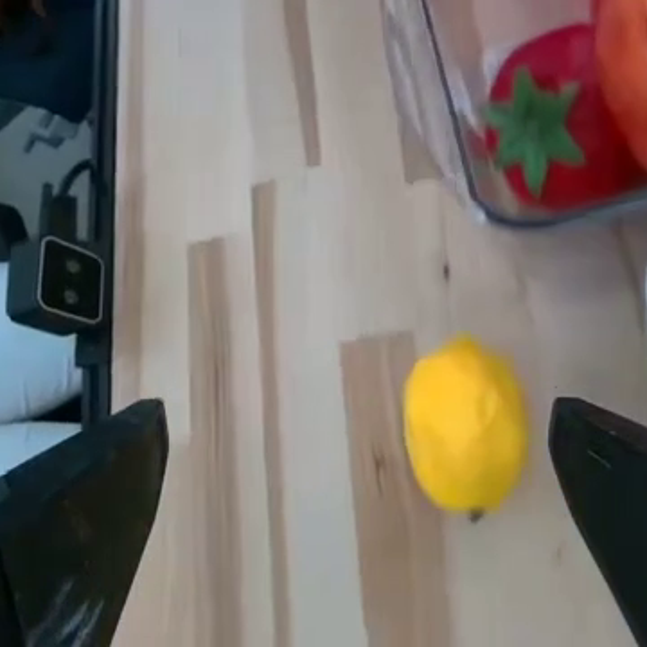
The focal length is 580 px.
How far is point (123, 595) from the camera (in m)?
0.09
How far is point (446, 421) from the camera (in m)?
0.21
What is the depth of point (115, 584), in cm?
8.5
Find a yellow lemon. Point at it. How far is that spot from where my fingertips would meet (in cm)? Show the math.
Where the fingertips would meet: at (360, 430), depth ≈ 10.9 cm
Yellow lemon: at (464, 403), depth ≈ 21.2 cm
Ahead = object depth - fingertip depth = 21.2 - 10.9 = 10.3 cm
Right of the fingertips ≈ 4.8 cm
Down from the fingertips ≈ 0.8 cm
Total distance = sqrt(ahead^2 + right^2 + down^2) = sqrt(10.3^2 + 4.8^2 + 0.8^2) = 11.4 cm
